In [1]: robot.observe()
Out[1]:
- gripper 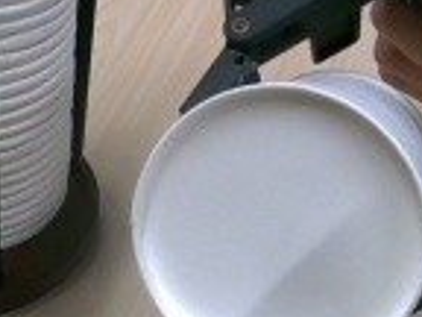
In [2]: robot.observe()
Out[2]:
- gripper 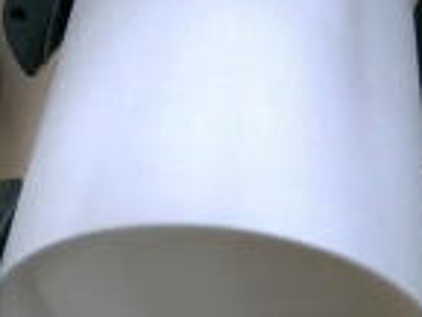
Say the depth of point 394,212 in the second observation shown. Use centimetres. 6.9 centimeters.
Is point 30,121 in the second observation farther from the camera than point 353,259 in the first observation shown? Yes.
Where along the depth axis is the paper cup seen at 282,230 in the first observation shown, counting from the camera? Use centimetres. 11.8 centimeters.
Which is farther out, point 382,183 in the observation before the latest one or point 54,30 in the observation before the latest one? Point 54,30 in the observation before the latest one.
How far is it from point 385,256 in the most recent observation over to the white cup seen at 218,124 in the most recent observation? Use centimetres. 2.1 centimeters.
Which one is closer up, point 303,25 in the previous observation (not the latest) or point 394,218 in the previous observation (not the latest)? Point 394,218 in the previous observation (not the latest).
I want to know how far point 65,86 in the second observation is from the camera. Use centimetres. 7.7 centimeters.
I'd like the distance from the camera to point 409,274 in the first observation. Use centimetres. 11.3 centimeters.
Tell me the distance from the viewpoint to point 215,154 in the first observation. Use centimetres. 12.1 centimeters.
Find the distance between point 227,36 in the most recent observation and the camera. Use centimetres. 7.2 centimeters.
